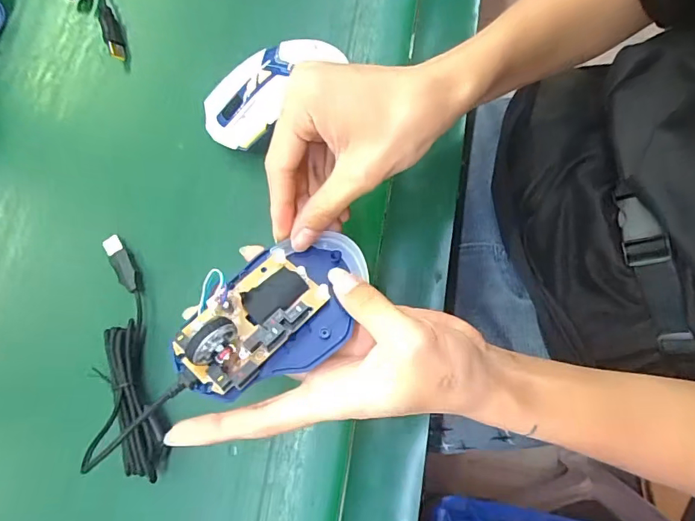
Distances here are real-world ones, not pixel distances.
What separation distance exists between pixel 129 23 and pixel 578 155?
0.40m

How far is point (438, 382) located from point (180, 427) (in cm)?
13.0

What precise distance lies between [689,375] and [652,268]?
0.286ft

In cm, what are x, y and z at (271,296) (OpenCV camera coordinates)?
(-4.2, 2.0, 26.2)

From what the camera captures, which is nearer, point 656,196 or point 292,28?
point 656,196

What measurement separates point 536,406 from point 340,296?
126 millimetres

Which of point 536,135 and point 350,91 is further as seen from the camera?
point 536,135

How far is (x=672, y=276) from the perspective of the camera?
305 millimetres

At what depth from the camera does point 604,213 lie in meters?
0.33

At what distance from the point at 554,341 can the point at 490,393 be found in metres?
0.14

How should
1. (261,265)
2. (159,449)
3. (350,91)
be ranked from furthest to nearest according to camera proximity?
(159,449) > (261,265) > (350,91)

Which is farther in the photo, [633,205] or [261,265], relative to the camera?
[633,205]

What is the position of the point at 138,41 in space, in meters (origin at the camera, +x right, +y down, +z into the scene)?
(-0.183, -0.193, 0.408)

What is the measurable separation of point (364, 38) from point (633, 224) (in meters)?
0.26

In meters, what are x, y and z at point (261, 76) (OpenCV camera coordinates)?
(-0.063, -0.137, 0.341)

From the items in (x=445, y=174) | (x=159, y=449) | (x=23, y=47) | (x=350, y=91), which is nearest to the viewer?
(x=350, y=91)

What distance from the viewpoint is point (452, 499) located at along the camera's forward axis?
1.733 ft

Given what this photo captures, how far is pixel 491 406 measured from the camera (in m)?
0.25

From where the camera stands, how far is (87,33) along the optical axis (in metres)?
0.40

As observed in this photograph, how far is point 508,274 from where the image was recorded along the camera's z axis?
0.39m

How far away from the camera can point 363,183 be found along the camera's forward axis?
0.25 metres

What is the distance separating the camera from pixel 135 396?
1.042 feet

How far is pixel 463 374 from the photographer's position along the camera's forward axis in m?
0.24
